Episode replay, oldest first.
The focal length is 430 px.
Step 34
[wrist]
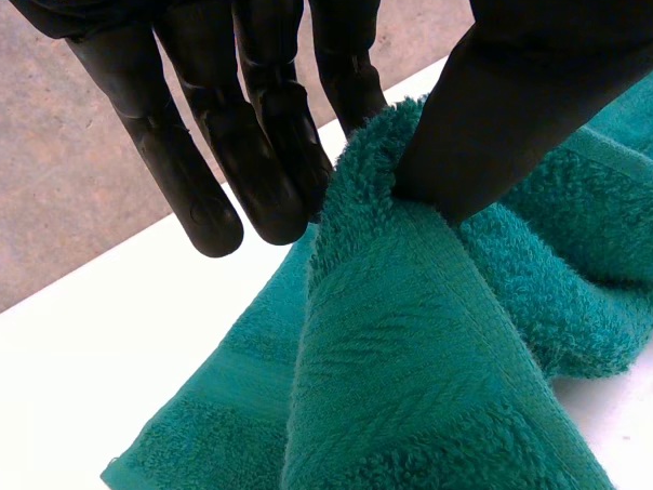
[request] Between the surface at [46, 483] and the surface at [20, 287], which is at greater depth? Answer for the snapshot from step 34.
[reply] the surface at [20, 287]
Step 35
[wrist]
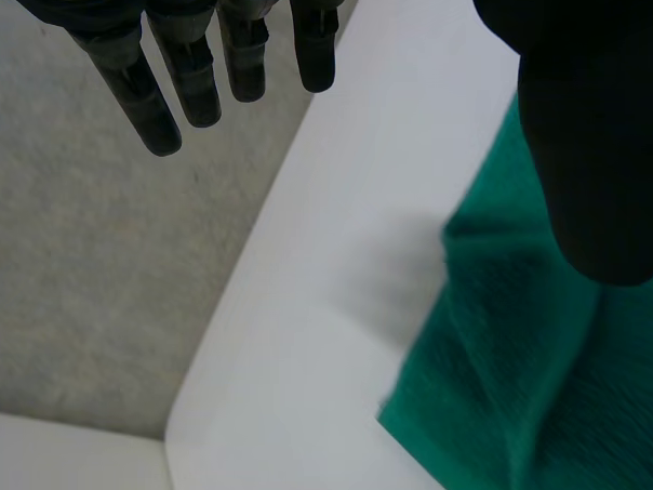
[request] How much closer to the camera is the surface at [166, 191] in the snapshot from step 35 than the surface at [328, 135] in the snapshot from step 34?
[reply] 9 cm
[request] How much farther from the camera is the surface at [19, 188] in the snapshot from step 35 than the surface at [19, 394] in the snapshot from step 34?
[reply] 13 cm
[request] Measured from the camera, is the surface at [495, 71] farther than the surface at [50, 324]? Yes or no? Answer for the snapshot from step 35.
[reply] no
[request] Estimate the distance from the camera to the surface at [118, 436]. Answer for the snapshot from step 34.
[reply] ~27 cm
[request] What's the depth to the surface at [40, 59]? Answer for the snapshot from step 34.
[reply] ~49 cm
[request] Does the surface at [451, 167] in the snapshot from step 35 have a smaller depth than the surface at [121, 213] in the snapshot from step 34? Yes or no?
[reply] yes
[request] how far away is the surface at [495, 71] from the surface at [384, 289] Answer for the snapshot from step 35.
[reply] ~17 cm
